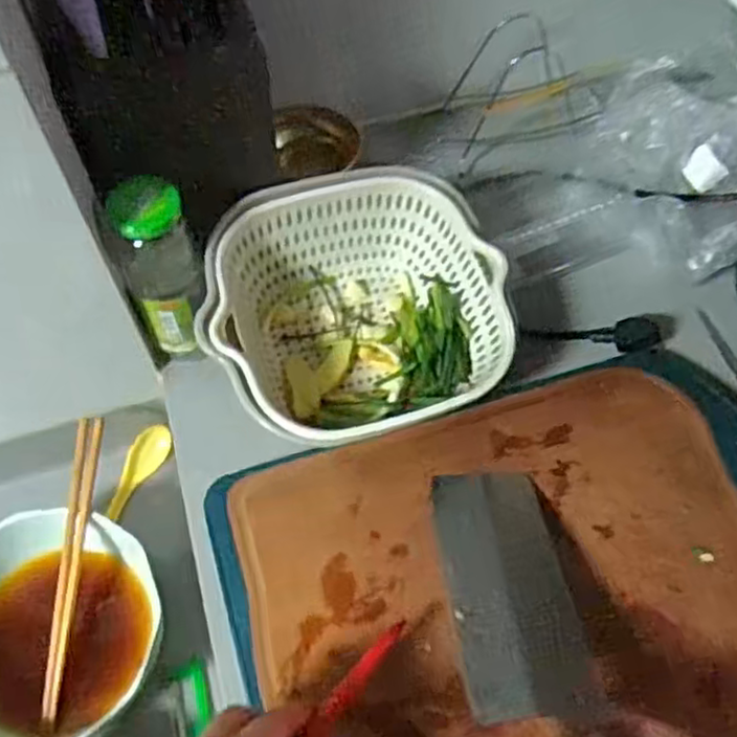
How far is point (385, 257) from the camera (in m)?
0.521
